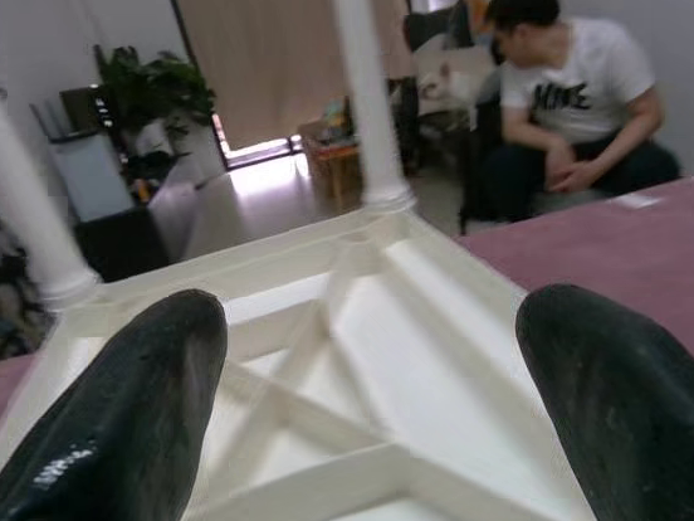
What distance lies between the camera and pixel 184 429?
0.241 ft

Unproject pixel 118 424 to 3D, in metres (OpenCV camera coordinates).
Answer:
(-0.027, 0.019, 0.059)

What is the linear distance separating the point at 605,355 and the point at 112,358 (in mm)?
69

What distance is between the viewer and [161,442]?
66 millimetres

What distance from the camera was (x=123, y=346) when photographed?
71mm

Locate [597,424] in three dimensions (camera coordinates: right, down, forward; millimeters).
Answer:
(37, 24, 75)

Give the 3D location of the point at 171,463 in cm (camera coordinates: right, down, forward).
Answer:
(-2.4, 2.8, 6.9)

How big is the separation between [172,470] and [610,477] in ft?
0.204

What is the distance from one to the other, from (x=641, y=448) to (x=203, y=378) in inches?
2.53

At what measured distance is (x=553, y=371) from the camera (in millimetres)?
86

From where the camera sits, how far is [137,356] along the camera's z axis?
0.068 meters

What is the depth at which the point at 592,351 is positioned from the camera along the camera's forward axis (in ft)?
0.246

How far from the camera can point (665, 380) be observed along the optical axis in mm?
65

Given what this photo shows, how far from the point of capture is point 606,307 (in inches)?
3.28

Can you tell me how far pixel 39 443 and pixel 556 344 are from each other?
7.6cm

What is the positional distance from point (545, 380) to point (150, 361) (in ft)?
0.215

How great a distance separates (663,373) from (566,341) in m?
0.017

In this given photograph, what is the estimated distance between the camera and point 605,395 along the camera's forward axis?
0.239 feet
